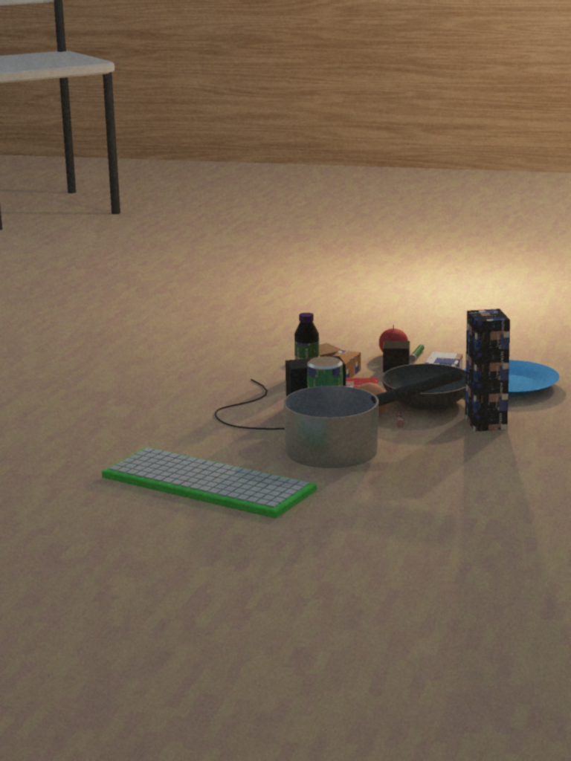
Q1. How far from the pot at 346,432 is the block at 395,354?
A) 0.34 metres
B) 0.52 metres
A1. B

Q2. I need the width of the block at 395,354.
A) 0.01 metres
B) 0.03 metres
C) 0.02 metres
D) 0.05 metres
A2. D

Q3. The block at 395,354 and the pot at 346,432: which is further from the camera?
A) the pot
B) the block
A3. B

